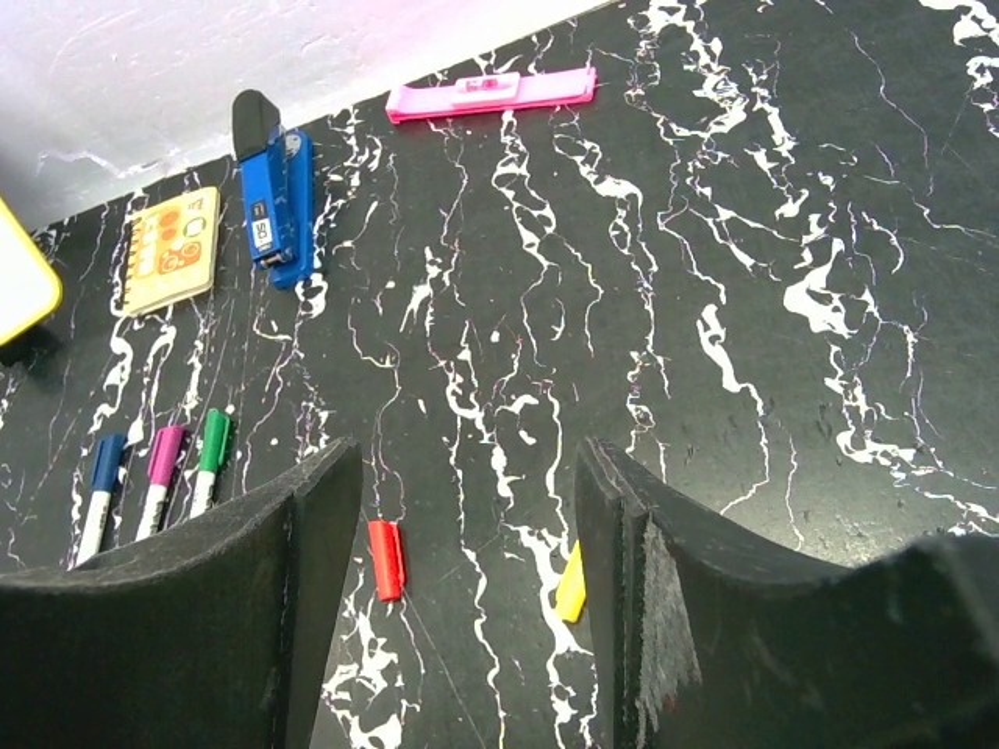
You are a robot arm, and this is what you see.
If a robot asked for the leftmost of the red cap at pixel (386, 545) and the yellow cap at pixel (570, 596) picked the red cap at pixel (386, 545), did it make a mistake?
No.
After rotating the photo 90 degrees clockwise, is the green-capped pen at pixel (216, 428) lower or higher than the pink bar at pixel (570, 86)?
Higher.
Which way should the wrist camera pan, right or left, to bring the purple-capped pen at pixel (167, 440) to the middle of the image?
Left.
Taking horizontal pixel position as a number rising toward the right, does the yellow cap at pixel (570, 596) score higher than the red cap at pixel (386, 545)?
Yes.
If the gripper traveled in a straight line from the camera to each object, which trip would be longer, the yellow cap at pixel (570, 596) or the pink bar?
The pink bar.
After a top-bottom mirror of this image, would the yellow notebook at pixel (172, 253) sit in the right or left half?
Left.
